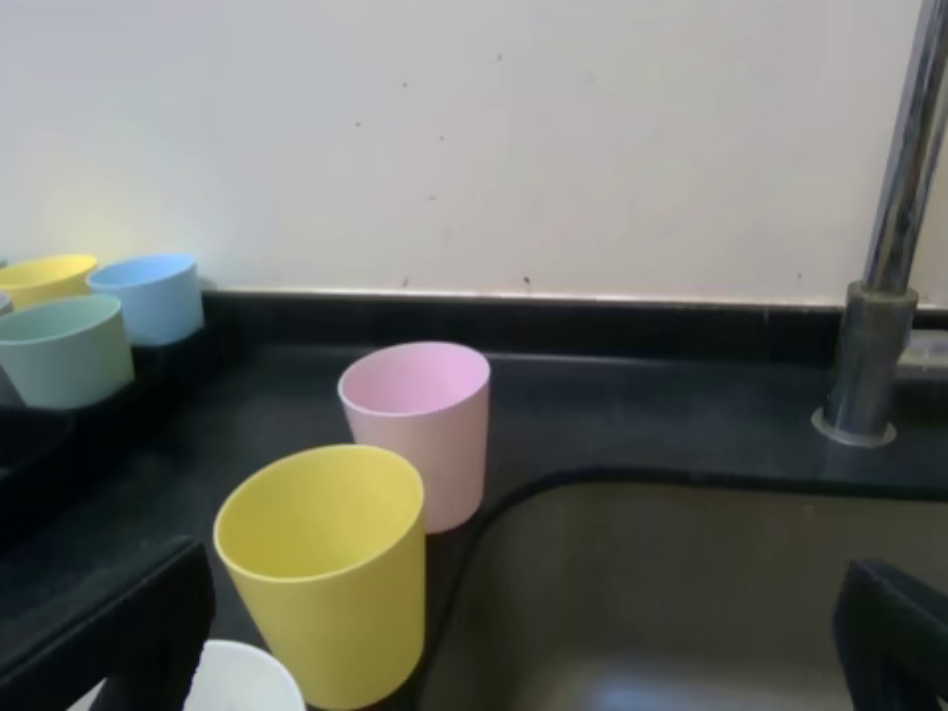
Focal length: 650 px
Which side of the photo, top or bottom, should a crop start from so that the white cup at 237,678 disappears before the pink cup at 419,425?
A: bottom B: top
A
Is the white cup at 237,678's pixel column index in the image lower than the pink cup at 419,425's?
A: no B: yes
B
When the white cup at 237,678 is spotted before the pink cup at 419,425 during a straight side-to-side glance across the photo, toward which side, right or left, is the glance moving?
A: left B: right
B
